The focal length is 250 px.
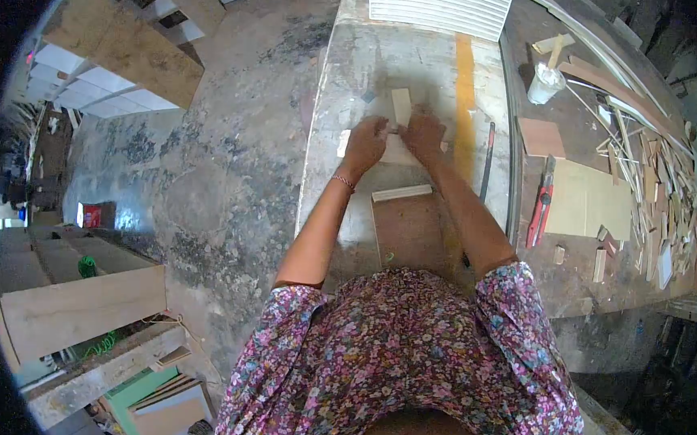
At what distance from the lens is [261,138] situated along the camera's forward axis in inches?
55.44

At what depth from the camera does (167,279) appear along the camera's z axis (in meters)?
1.565

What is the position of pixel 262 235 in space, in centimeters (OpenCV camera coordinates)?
(-50.8, 10.4, 140.8)

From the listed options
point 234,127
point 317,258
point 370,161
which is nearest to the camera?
point 317,258

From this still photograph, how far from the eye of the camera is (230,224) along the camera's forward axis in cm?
142.3

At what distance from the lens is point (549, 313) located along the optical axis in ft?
1.235

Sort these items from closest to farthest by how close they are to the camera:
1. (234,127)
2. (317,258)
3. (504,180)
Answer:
(317,258) → (504,180) → (234,127)

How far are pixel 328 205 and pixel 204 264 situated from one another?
4.968ft

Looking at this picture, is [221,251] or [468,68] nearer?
[468,68]

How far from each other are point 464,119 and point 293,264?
445 mm

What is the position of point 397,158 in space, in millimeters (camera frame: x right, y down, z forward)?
(98, -119, 481)

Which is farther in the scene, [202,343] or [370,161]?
[202,343]

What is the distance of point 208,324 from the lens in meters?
1.499

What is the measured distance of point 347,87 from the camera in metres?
0.491

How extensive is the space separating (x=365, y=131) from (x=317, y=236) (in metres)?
0.170

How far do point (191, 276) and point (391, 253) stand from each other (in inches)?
64.14

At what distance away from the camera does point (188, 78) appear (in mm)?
1504

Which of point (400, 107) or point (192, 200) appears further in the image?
point (192, 200)

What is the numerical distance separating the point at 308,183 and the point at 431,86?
34.3cm

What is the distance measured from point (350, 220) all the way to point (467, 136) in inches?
11.95

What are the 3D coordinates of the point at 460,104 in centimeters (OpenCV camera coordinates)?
(24.2, -25.1, 46.1)

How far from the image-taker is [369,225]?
47.3cm

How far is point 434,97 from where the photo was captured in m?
0.469
